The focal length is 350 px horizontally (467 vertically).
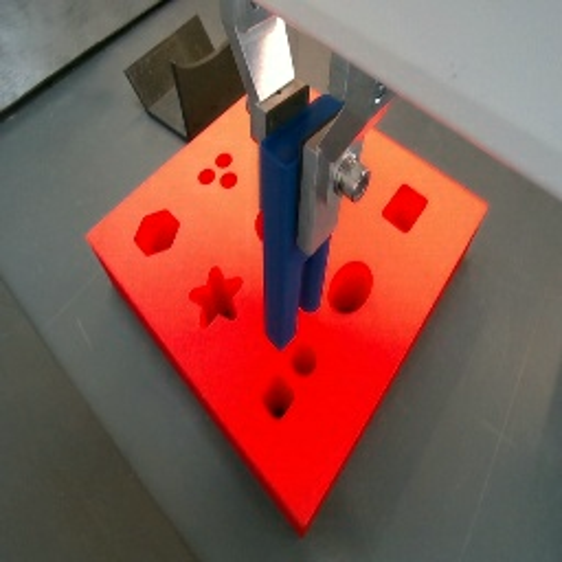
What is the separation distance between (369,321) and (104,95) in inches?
16.14

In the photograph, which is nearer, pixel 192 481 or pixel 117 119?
pixel 192 481

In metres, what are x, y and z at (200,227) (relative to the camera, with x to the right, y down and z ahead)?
(-0.058, -0.033, 0.272)

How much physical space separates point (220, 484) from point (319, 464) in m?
0.081

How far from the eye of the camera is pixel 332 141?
0.109 metres

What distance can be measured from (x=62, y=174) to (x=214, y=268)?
245 millimetres

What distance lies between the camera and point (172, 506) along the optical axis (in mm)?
232

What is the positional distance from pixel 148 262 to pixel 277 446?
141mm

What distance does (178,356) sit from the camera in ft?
0.738

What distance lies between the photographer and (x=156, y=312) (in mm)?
240

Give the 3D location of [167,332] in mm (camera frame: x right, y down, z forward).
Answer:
(-72, 25, 233)

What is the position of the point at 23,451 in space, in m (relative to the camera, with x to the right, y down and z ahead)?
(-0.153, 0.077, 0.207)

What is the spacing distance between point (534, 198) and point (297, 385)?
29.5cm

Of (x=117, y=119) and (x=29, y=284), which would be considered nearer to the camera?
(x=29, y=284)

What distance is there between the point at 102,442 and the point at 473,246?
333 mm

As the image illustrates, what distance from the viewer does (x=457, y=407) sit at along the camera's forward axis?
25.3 centimetres

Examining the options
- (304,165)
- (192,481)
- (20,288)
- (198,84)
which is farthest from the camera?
(198,84)

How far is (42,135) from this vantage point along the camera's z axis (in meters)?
0.415

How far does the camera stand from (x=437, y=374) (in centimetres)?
26.4

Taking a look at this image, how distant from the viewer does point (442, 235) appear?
10.19 inches

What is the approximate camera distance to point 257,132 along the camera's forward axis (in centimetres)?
12.7

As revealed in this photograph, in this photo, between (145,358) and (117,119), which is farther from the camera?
(117,119)

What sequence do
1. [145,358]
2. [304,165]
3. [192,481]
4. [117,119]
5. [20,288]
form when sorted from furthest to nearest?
[117,119] > [20,288] > [145,358] > [192,481] > [304,165]
